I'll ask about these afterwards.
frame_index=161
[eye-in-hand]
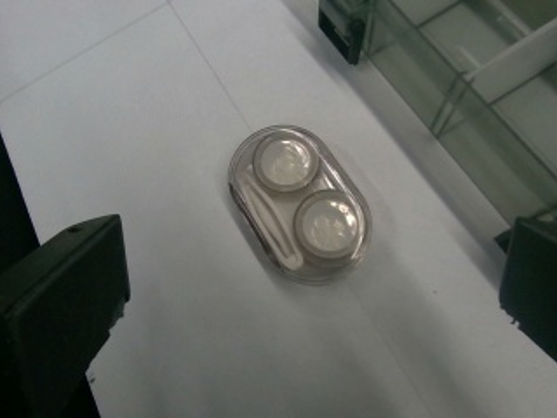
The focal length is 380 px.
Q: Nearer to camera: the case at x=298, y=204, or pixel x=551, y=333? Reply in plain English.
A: Going with pixel x=551, y=333.
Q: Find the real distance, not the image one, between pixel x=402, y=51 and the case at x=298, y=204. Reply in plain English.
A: Roughly 66 mm.
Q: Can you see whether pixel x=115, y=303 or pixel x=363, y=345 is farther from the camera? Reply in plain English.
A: I'd go with pixel x=363, y=345.
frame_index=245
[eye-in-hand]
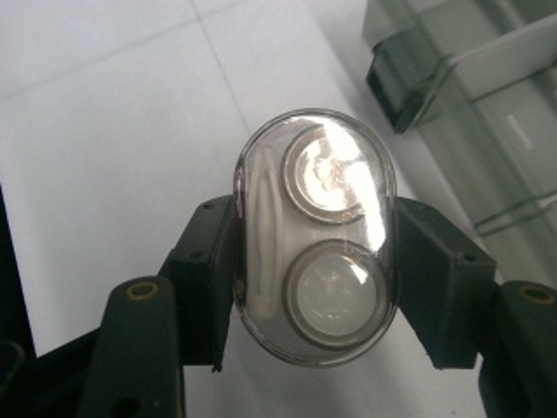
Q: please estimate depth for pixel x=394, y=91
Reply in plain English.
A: 132 mm, roughly.
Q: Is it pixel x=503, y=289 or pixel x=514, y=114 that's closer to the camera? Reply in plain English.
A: Pixel x=503, y=289, it seems.
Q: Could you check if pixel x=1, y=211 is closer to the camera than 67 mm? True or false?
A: False.
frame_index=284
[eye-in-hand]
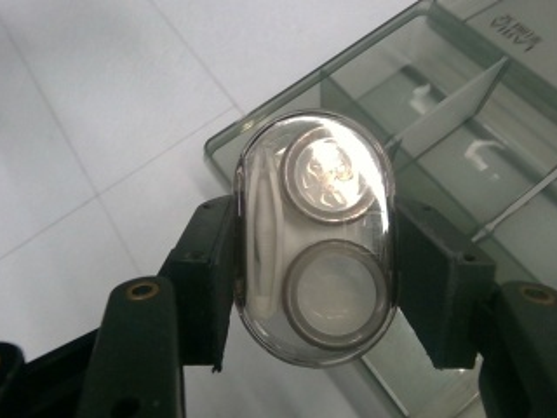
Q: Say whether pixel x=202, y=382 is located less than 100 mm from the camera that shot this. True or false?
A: False.
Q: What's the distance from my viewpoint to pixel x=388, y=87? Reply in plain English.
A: I'd say 210 mm.
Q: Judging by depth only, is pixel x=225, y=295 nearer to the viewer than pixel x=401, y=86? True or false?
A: True.
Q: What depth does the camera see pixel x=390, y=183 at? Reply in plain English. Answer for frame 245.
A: The depth is 86 mm.
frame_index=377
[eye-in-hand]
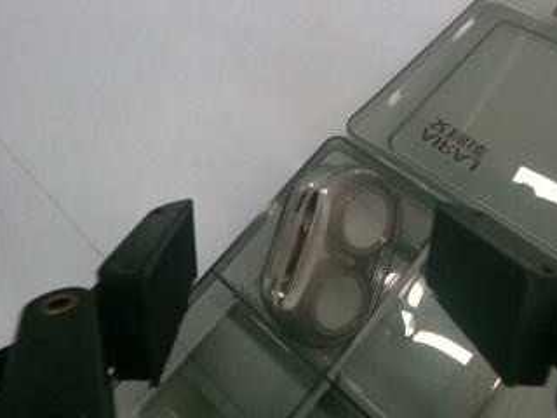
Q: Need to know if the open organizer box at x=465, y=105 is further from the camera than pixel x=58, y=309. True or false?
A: True.
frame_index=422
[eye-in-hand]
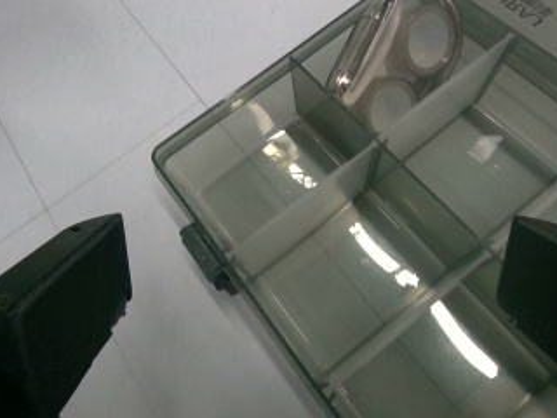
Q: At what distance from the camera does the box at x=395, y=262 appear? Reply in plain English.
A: It's roughly 151 mm from the lens.
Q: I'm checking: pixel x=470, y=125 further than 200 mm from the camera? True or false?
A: False.
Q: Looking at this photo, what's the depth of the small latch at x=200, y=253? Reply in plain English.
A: Roughly 129 mm from the viewpoint.
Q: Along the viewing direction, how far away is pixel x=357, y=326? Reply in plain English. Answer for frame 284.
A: Pixel x=357, y=326 sits about 76 mm away.
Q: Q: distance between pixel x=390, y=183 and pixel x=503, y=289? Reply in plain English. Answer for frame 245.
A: About 32 mm apart.
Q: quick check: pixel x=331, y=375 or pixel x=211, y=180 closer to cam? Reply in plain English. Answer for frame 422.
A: That would be pixel x=331, y=375.
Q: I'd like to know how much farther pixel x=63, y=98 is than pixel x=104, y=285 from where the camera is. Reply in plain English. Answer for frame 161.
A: 110 mm more distance.
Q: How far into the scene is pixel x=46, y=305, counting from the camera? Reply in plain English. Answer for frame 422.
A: 60 mm.
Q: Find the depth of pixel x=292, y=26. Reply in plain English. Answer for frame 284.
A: Close to 234 mm.
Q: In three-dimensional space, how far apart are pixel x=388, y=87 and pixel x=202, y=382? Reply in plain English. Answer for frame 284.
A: 178 mm or so.
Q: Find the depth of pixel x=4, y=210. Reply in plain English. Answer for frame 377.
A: Roughly 188 mm from the viewpoint.
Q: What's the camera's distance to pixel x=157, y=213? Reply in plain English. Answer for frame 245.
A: It's about 153 mm away.
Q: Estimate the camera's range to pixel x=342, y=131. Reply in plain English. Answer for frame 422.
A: It's roughly 147 mm from the lens.
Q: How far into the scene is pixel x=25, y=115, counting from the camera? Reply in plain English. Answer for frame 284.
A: 234 mm or so.
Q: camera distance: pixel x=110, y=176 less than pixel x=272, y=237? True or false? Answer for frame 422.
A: False.
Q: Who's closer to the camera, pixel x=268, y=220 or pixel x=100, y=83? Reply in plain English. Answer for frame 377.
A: I'd say pixel x=268, y=220.
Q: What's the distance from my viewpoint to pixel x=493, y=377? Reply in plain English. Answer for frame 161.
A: About 131 mm from the camera.
